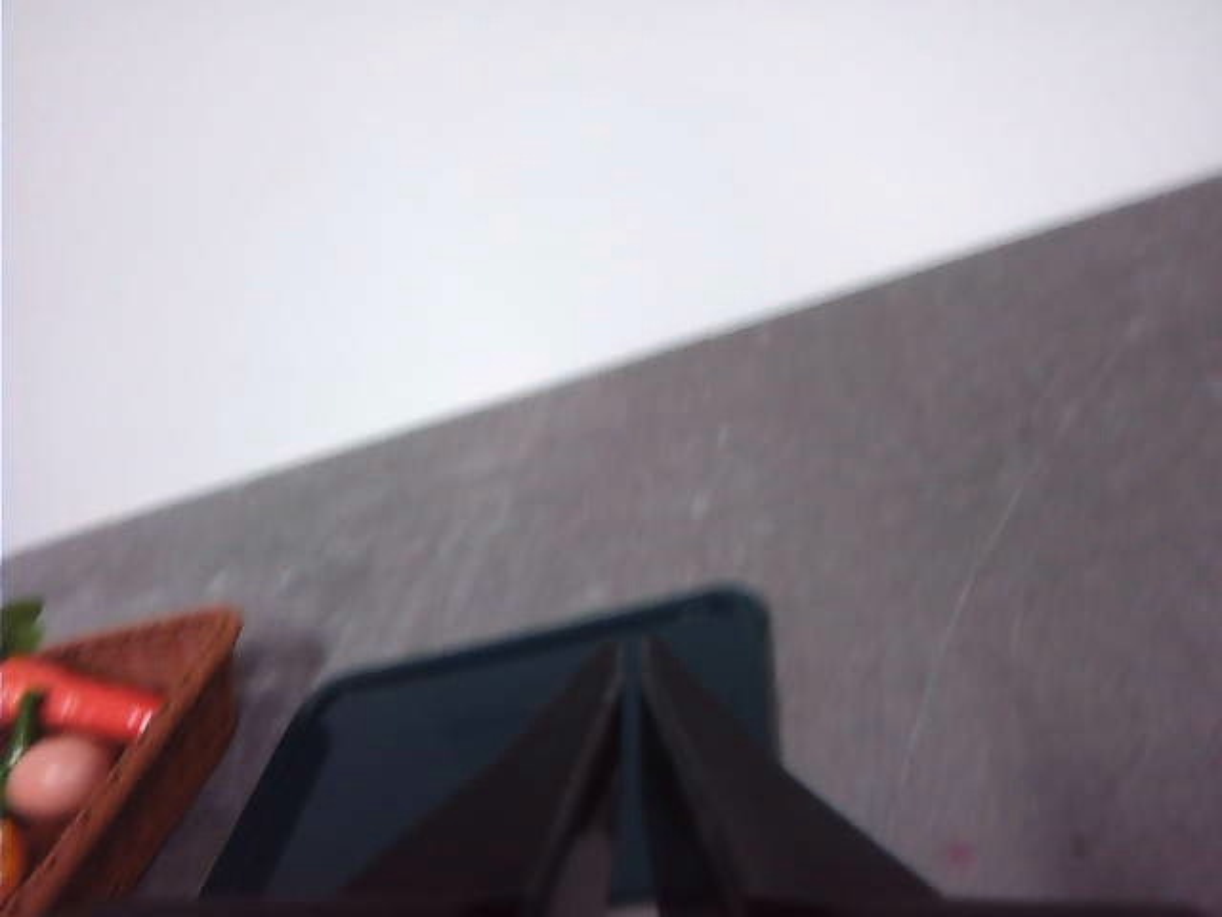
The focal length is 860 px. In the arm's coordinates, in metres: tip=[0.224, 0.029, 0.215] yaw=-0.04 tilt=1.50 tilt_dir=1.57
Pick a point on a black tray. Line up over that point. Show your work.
Black tray: pixel (440, 736)
Where the gripper would land: below the image
Gap right in the image ≈ -0.179 m
Gap up in the image ≈ 0.228 m
Image right, in the arm's axes = (cos(yaw), sin(yaw)) = (cos(-0.04), sin(-0.04)) = (0.999, -0.040)
Image up, in the arm's axes = (-sin(yaw), cos(yaw)) = (0.040, 0.999)
Move = gap right · image right + gap up · image up = -0.179 · (0.999, -0.040) + 0.228 · (0.040, 0.999) = (-0.170, 0.235) m
Goal = tip + move = (0.224, 0.029) + (-0.170, 0.235) = (0.054, 0.264) m
Length of the move = √((-0.170)² + 0.235²) = 0.290 m
Lined up before the move (within 0.02 m)? 0.290 ≥ 0.02, so no
